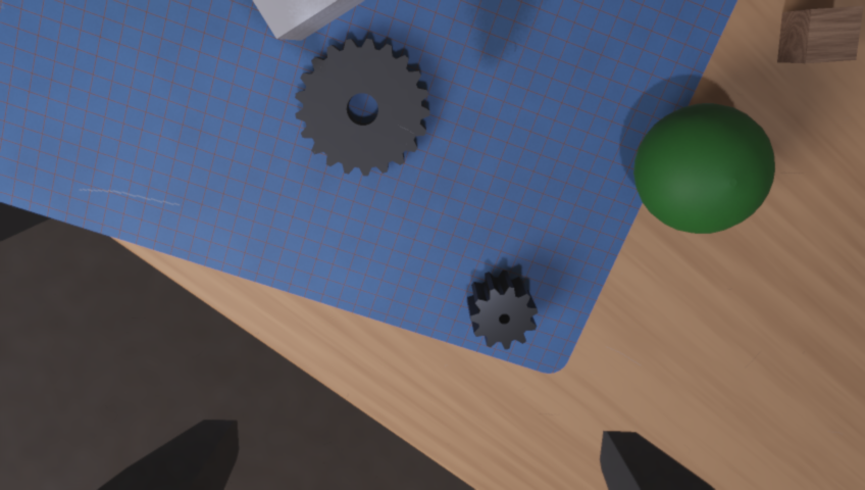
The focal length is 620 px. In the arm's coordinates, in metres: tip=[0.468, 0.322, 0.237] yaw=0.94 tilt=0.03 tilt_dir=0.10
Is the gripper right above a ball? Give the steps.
Ball: at (704, 168)
Where the gripper would land: (419, 193)
Gap right in the picture ≈ 0.113 m
Gap up in the picture ≈ 0.025 m
Picture right, in the arm's axes = (cos(yaw), sin(yaw)) = (cos(0.94), sin(0.94)) = (0.590, 0.808)
Picture up, in the arm's axes = (-sin(yaw), cos(yaw)) = (-0.808, 0.590)
Move = gap right × picture right + gap up × picture up = 0.113 × (0.590, 0.808) + 0.025 × (-0.808, 0.590) = (0.046, 0.106) m
Goal = tip + move = (0.468, 0.322) + (0.046, 0.106) = (0.514, 0.428) m
Distance to move = √(0.046² + 0.106²) = 0.116 m
Lined up (within 0.02 m)? 0.116 ≥ 0.02, so no
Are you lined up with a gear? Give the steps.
Gear: at (338, 119)
Where the gripper would land: (419, 193)
Gap right in the picture ≈ -0.037 m
Gap up in the picture ≈ 0.036 m
Picture right, in the arm's axes = (cos(yaw), sin(yaw)) = (cos(0.94), sin(0.94)) = (0.590, 0.808)
Picture up, in the arm's axes = (-sin(yaw), cos(yaw)) = (-0.808, 0.590)
Move = gap right × picture right + gap up × picture up = -0.037 × (0.590, 0.808) + 0.036 × (-0.808, 0.590) = (-0.051, -0.009) m
Goal = tip + move = (0.468, 0.322) + (-0.051, -0.009) = (0.417, 0.313) m
Distance to move = √((-0.051)² + (-0.009)²) = 0.052 m
Lined up (within 0.02 m)? 0.052 ≥ 0.02, so no
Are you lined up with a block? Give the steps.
Block: at (820, 35)
Where the gripper would land: (419, 193)
Gap right in the picture ≈ 0.169 m
Gap up in the picture ≈ 0.079 m
Picture right, in the arm's axes = (cos(yaw), sin(yaw)) = (cos(0.94), sin(0.94)) = (0.590, 0.808)
Picture up, in the arm's axes = (-sin(yaw), cos(yaw)) = (-0.808, 0.590)
Move = gap right × picture right + gap up × picture up = 0.169 × (0.590, 0.808) + 0.079 × (-0.808, 0.590) = (0.036, 0.183) m
Goal = tip + move = (0.468, 0.322) + (0.036, 0.183) = (0.504, 0.505) m
Distance to move = √(0.036² + 0.183²) = 0.187 m
Lined up (within 0.02 m)? 0.187 ≥ 0.02, so no
